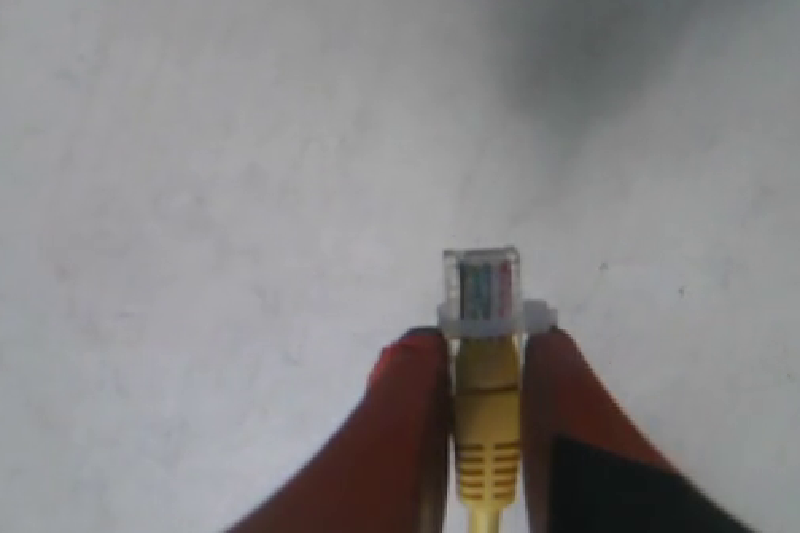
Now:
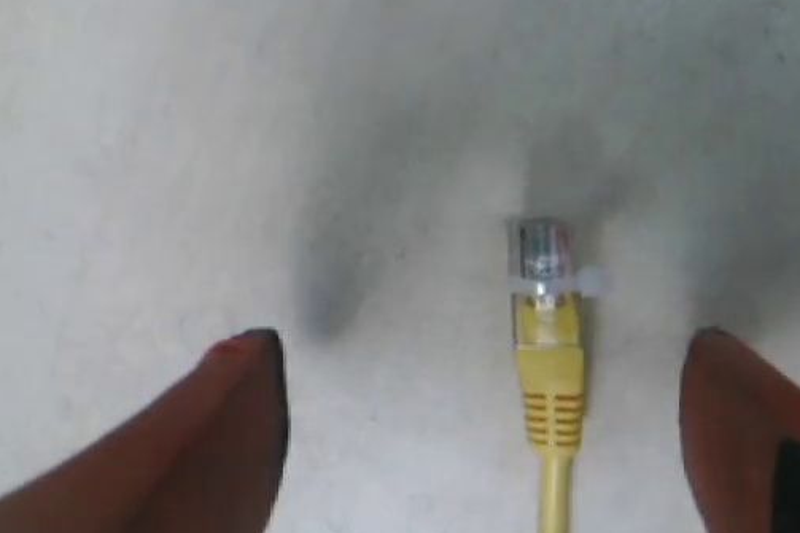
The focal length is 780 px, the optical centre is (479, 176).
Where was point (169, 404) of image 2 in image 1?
on the gripper
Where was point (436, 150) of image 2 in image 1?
[374, 54]
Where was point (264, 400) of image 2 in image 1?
on the gripper
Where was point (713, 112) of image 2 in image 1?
[602, 20]
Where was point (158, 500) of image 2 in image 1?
on the gripper
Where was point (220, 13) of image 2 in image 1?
out of view
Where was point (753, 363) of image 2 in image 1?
on the gripper
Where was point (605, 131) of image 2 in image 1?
[514, 37]
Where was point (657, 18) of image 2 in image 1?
out of view
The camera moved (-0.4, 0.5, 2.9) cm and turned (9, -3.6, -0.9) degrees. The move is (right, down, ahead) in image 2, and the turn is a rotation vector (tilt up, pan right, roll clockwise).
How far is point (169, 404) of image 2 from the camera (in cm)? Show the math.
Same point in image 1: it moves with the camera, so can't triangulate
Depth ≈ 9.1 cm
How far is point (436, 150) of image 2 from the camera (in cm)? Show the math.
Same point in image 1: (374, 54)
Lens distortion: small
Without the rotation = (374, 54) rotated by (-9, 3.6, 0.9) degrees = (426, 177)
Disparity in y = 177 − 150 = 27 px
Pixels from centre = 177 − 176 = 1 px
Depth = (focal length × move down − pixels from centre × move ahead) ÷ disparity = (780 × 0.5 − 1 × 2.9) ÷ 27 = (390 − 2.9) ÷ 27 = 387.1 ÷ 27 = 14.3 cm
